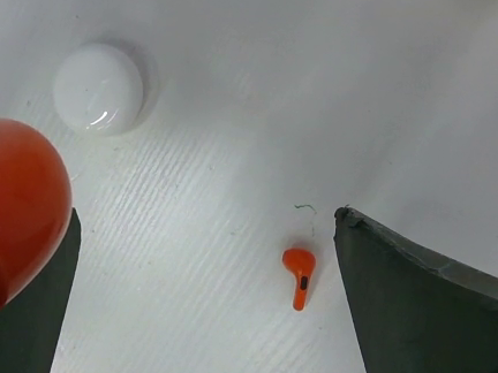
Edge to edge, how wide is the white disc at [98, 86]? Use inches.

2

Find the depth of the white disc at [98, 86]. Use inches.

9

